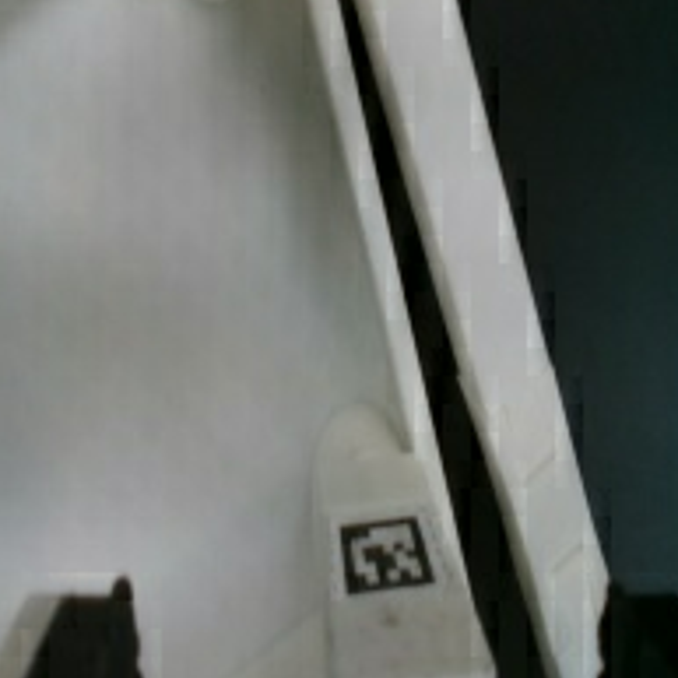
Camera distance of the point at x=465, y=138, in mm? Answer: 151 mm
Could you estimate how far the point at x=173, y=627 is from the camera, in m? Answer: 0.192 m
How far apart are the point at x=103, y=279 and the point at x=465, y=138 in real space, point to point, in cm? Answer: 11.2 cm
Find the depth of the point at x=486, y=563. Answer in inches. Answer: 8.0 in
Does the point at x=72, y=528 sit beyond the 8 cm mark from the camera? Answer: Yes
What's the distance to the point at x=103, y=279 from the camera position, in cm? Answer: 17.3 cm
